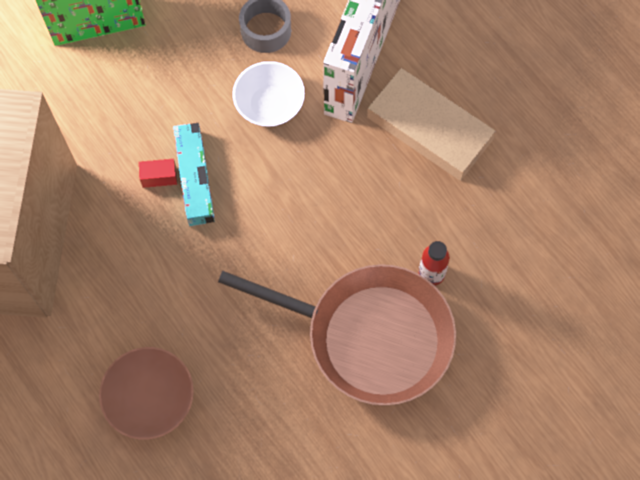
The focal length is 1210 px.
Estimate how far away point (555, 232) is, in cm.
210.4
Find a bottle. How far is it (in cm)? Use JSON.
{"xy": [434, 262], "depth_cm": 197.9}
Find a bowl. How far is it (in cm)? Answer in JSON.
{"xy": [268, 93], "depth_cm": 219.6}
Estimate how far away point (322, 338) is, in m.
2.025
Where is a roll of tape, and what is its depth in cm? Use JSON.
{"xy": [268, 40], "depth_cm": 218.7}
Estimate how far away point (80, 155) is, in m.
2.161
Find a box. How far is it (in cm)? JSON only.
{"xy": [157, 173], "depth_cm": 210.5}
